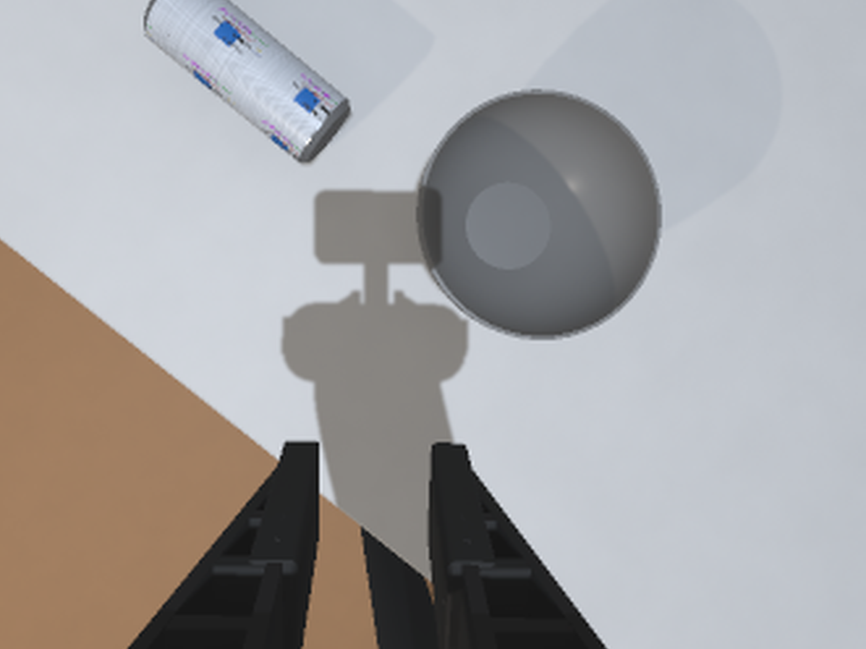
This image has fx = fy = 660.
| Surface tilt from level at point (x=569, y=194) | 43 degrees |
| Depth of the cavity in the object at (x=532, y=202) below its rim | 75 mm |
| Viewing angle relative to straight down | 10 degrees |
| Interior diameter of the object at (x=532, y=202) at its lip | 148 mm |
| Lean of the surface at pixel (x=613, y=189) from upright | 27 degrees |
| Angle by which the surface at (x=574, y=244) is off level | 44 degrees |
